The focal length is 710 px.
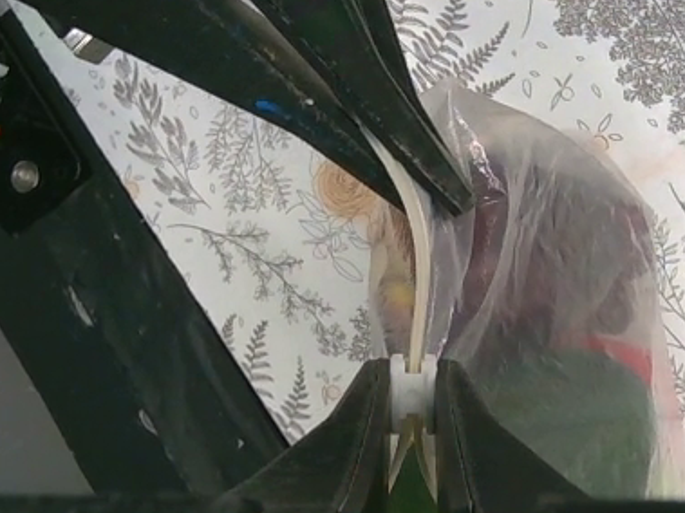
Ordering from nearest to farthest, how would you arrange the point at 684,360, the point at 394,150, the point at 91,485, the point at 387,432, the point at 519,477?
the point at 519,477 → the point at 387,432 → the point at 394,150 → the point at 684,360 → the point at 91,485

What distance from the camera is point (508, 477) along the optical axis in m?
0.084

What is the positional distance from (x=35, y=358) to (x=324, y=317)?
0.194 meters

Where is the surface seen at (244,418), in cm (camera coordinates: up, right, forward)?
(-9.2, -5.5, 41.0)

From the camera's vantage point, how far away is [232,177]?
0.423 meters

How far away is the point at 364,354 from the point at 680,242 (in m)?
0.175

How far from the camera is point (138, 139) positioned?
0.446 meters

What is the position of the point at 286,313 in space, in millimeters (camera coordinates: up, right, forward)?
(-32, -31, 406)

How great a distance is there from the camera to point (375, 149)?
0.145 m

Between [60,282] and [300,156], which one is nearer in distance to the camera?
[300,156]

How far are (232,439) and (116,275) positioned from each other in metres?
0.123

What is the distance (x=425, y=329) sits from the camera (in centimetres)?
13.9

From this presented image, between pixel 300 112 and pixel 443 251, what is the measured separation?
44mm

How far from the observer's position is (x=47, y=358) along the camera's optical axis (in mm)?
459

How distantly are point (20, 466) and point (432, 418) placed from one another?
405 mm

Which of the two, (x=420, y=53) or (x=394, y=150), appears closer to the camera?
(x=394, y=150)

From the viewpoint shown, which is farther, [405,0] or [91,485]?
[91,485]

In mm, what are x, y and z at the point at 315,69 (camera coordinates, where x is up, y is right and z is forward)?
(35, -5, 136)

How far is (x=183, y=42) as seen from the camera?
0.126 metres

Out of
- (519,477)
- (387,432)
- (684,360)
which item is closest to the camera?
(519,477)

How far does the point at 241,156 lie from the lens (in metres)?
0.422

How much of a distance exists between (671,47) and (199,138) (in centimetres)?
26.6

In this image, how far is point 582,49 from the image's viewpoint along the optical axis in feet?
1.183
